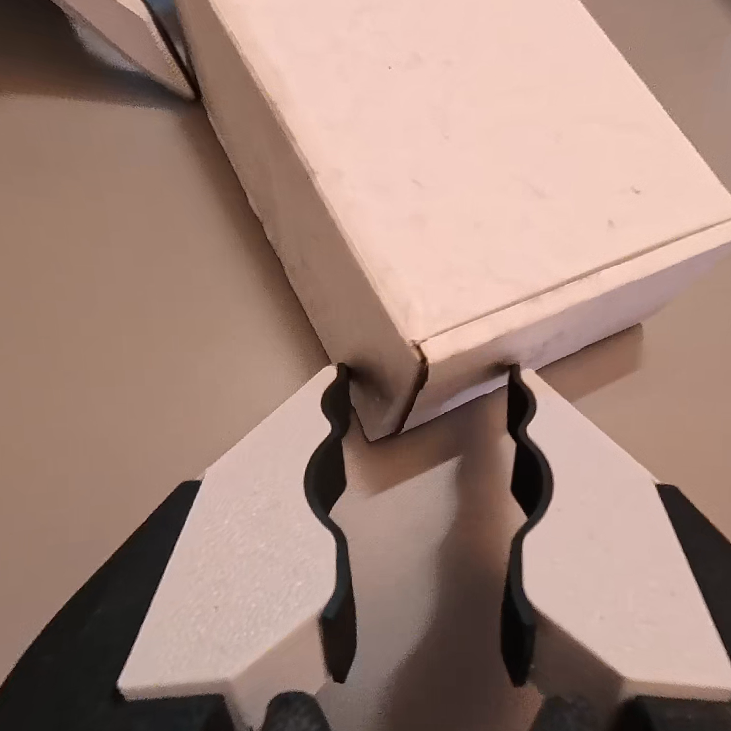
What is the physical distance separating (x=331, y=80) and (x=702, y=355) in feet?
0.498

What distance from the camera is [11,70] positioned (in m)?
0.206

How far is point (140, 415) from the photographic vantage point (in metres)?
0.158

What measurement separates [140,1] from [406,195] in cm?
11.9

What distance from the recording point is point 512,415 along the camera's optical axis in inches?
4.79

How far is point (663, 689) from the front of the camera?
0.054 metres

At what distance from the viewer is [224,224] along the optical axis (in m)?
0.188

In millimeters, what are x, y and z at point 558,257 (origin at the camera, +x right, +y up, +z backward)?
(47, 25, -125)

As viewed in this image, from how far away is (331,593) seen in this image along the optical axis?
71 millimetres

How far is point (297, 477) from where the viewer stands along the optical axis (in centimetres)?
9.3

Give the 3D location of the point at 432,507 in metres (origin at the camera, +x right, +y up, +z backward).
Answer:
(0.021, -0.042, -0.152)

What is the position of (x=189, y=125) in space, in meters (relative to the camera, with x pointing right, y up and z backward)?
(-0.058, 0.081, -0.204)

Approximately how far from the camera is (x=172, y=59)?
0.195 metres

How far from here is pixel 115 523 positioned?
14.5 centimetres
